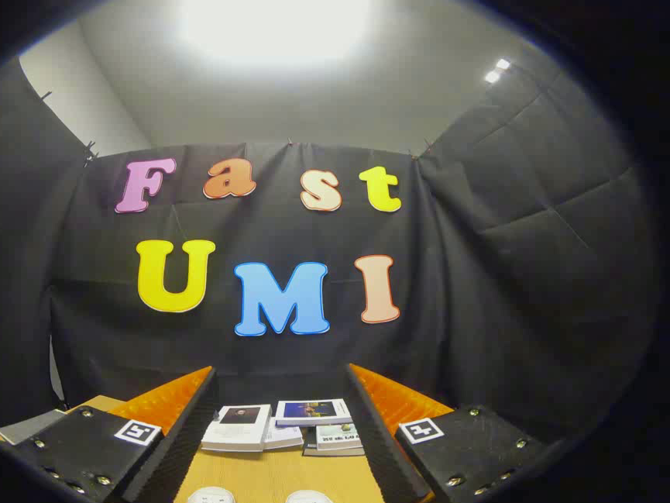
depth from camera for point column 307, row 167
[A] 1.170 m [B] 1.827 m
[A]
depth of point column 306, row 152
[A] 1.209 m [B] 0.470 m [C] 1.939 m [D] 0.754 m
[A]
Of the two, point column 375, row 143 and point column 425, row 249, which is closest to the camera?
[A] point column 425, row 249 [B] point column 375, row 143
[A]
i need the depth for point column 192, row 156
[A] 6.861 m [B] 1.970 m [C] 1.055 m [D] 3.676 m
[C]
